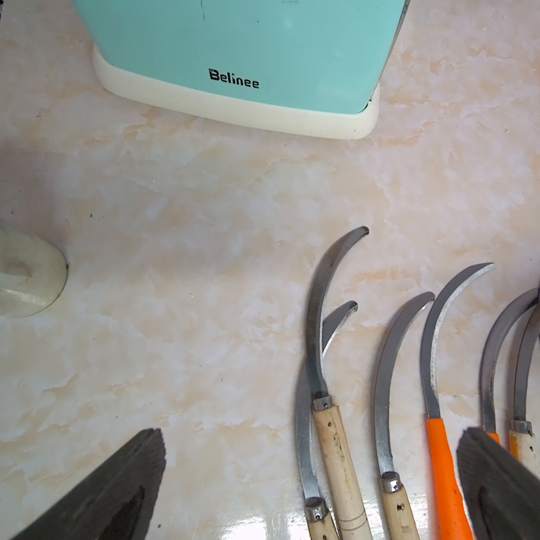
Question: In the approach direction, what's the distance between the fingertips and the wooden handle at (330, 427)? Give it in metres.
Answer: Estimated 0.113 metres.

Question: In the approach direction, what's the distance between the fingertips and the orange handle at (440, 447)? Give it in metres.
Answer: Estimated 0.119 metres.

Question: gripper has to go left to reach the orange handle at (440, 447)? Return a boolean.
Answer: False

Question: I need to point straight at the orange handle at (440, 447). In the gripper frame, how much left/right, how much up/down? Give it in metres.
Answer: Move the gripper 0.117 metres right and 0.169 metres down.

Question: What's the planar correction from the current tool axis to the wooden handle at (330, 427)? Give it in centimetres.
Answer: Move 1.9 centimetres right and 13.7 centimetres down.

